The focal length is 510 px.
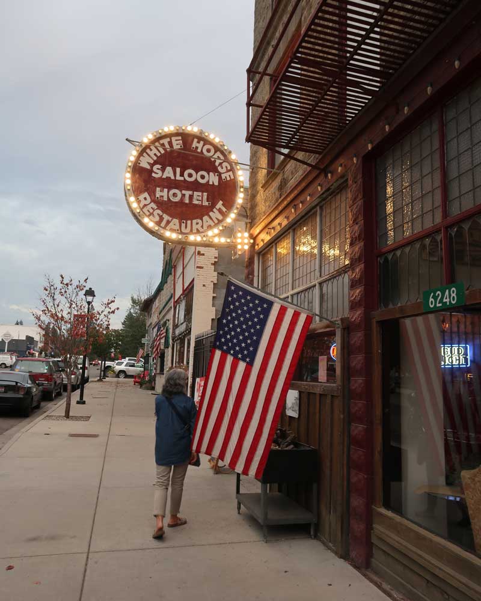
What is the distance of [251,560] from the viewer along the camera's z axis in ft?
15.7

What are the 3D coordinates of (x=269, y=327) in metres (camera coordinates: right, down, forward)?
(0.29, 0.27, 5.04)

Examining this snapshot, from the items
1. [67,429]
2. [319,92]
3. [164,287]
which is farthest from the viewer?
[164,287]

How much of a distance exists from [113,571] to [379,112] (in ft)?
15.9

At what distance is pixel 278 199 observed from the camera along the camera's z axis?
26.9 feet

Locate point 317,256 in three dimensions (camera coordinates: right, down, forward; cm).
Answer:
(101, -58, 672)

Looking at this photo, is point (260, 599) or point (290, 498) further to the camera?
point (290, 498)

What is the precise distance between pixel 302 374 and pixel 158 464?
2.17 m

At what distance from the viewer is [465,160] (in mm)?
3928

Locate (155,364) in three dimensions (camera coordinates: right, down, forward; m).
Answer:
(-5.48, 4.12, 33.09)

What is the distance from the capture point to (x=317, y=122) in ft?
18.3

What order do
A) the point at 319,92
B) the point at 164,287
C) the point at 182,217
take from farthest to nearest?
the point at 164,287 > the point at 182,217 > the point at 319,92

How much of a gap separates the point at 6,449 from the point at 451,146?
365 inches

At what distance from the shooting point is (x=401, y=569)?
414cm

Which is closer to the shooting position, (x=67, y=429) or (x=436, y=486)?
(x=436, y=486)

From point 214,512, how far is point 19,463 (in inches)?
161

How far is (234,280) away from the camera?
5379mm

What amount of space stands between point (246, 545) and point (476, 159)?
412 cm

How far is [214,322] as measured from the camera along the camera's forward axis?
15.5 m

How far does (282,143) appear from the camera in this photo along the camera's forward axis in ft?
21.8

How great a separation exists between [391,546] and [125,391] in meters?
24.7

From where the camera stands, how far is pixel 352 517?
4.89 meters
